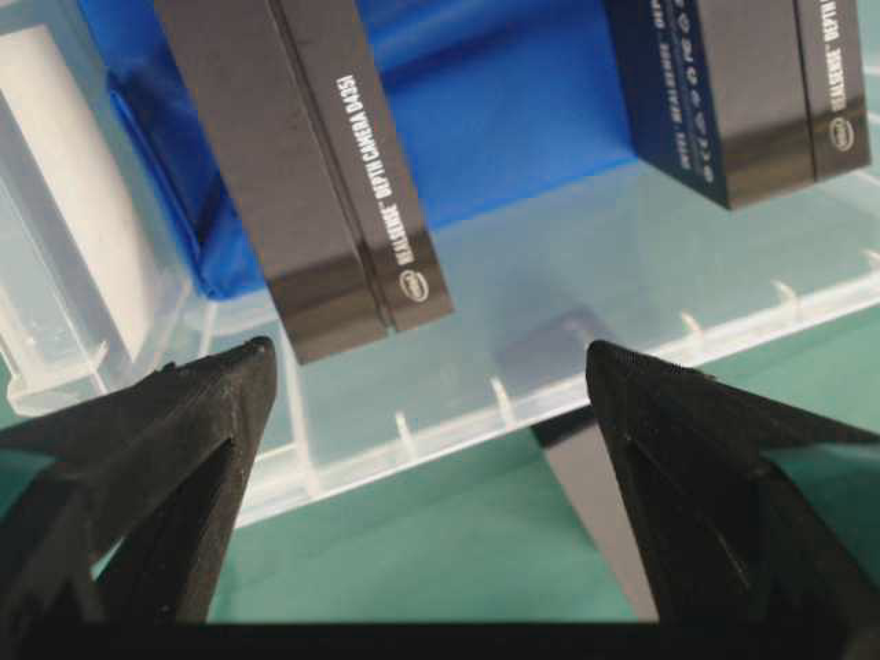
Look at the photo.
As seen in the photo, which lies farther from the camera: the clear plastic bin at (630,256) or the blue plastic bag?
blue plastic bag
